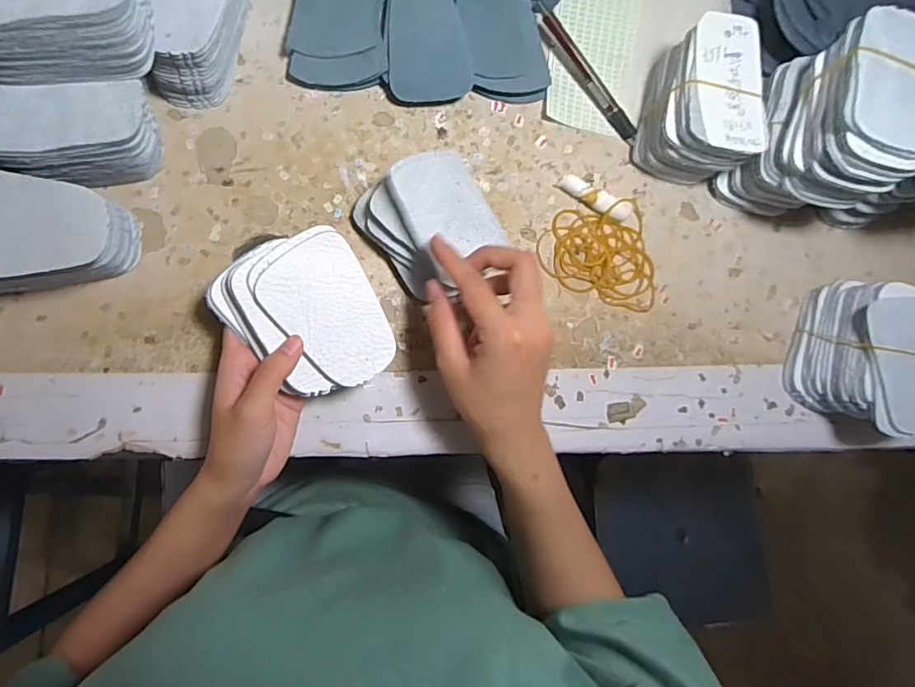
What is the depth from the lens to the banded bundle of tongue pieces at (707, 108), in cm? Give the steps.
Opposite edges: (704, 14), (703, 181)
True span parallel to the image plane ≈ 13.0 cm
Span in the image = √((704 − 703)² + (181 − 14)²) = 167 px
Focal length ≈ 520 px
Distance = focal length × true span ÷ span in the image = 520 × 13.0 ÷ 167 = 40.5 cm
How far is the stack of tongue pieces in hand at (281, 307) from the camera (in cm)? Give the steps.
Opposite edges: (258, 244), (354, 387)
True span parallel to the image plane ≈ 11.0 cm
Span in the image = √((354 − 258)² + (387 − 244)²) = 172 px
Distance = focal length × true span ÷ span in the image = 520 × 11.0 ÷ 172 = 33.3 cm
